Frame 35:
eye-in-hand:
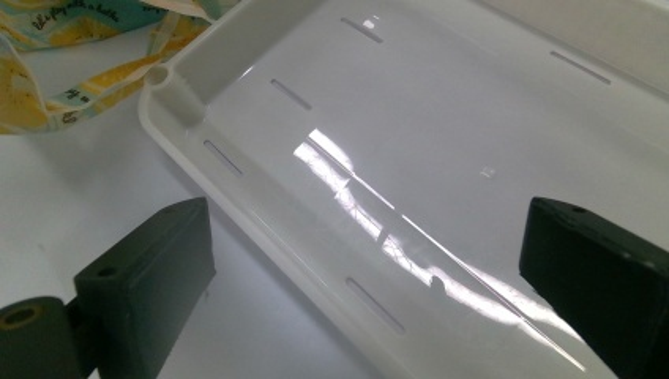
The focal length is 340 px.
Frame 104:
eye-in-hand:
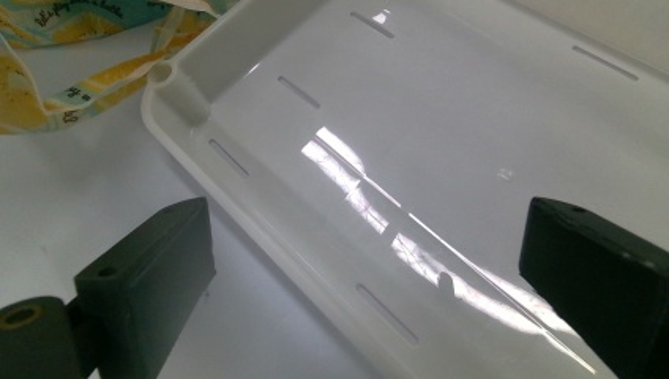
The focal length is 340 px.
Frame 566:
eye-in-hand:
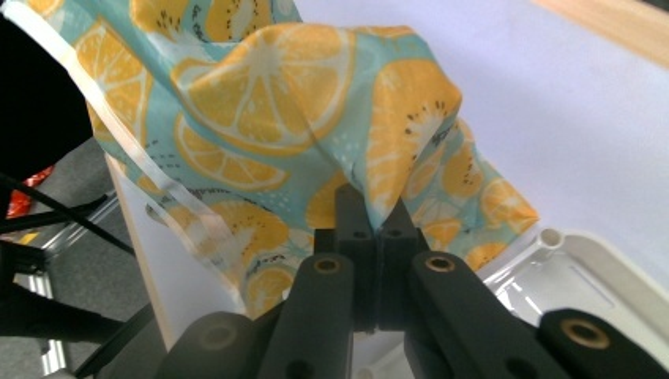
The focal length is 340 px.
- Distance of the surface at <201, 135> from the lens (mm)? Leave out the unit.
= 115
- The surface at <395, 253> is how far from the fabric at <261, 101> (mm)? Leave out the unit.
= 60
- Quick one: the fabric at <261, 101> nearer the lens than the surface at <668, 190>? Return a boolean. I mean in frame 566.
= true
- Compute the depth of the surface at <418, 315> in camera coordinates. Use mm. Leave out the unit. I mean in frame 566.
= 72
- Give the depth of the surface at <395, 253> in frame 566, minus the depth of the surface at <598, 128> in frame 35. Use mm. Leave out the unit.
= -97
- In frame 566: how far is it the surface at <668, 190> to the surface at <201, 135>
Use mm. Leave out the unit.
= 328
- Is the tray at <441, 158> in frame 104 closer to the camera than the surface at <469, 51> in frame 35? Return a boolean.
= true
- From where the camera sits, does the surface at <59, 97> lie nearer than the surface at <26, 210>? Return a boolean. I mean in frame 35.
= true
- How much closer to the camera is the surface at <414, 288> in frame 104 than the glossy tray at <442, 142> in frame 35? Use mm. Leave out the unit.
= 28
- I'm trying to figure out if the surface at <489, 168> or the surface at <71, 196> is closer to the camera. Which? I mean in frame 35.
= surface at <489, 168>
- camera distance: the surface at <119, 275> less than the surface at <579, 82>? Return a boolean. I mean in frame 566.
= false
